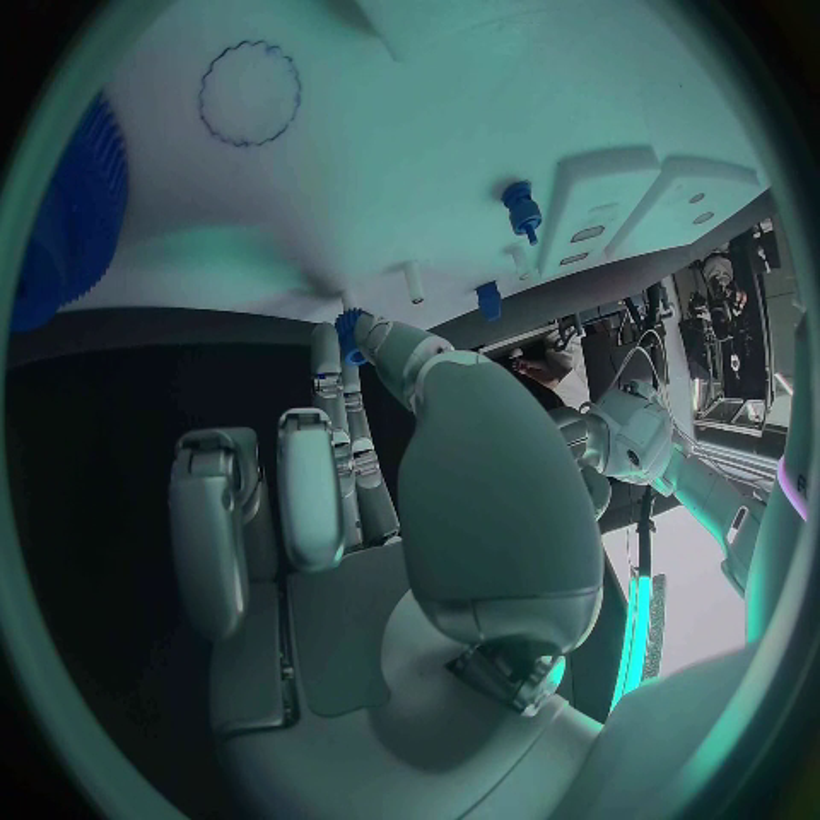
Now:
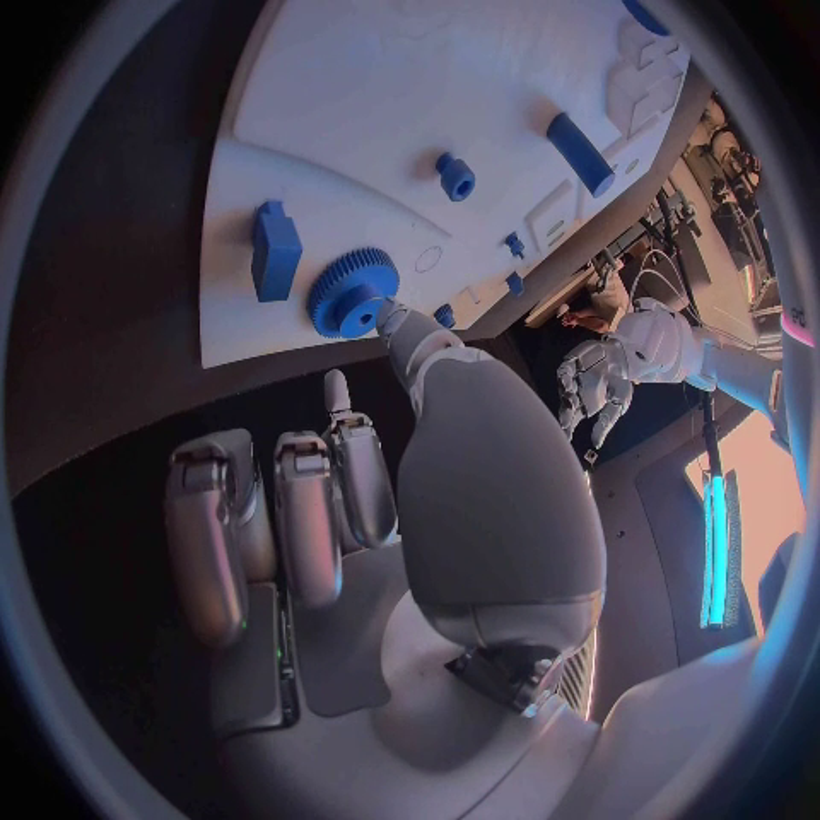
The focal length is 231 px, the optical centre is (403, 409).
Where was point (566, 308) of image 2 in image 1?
[519, 353]
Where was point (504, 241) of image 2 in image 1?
[502, 194]
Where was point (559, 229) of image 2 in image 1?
[588, 242]
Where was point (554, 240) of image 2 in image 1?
[570, 257]
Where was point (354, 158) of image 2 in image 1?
out of view
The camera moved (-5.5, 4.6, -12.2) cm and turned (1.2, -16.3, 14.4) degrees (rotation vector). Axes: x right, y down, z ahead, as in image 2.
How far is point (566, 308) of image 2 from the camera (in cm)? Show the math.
Match in image 1: (519, 353)
Lens distortion: too large to triangulate
Estimated depth ≈ 169.8 cm
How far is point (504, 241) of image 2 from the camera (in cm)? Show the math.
Match in image 1: (502, 194)
Lens distortion: too large to triangulate
Estimated depth ≈ 19.1 cm
